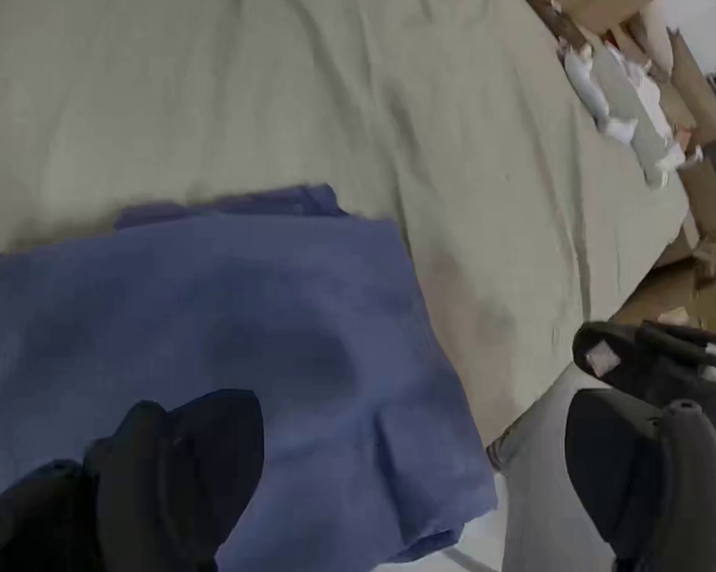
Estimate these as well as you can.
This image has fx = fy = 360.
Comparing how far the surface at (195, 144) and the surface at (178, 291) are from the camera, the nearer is the surface at (178, 291).
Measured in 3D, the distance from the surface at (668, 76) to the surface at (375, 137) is 60.1 inches.
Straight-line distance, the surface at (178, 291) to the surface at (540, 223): 11.8 inches.
